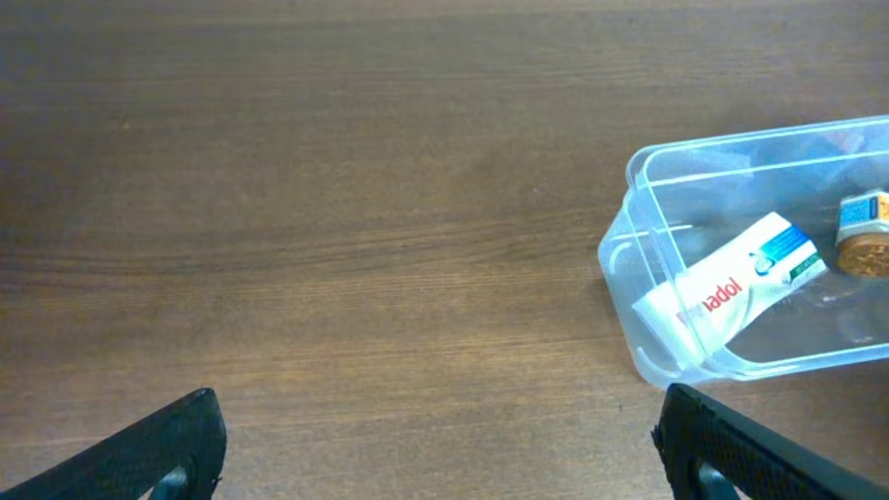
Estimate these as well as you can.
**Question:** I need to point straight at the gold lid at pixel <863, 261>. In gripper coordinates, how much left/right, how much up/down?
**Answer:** right: 29.9cm, down: 7.5cm

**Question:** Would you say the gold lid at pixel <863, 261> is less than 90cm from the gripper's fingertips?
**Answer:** yes

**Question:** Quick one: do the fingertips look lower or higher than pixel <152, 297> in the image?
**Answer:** lower

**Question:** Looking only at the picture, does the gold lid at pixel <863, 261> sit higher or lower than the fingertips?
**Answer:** higher

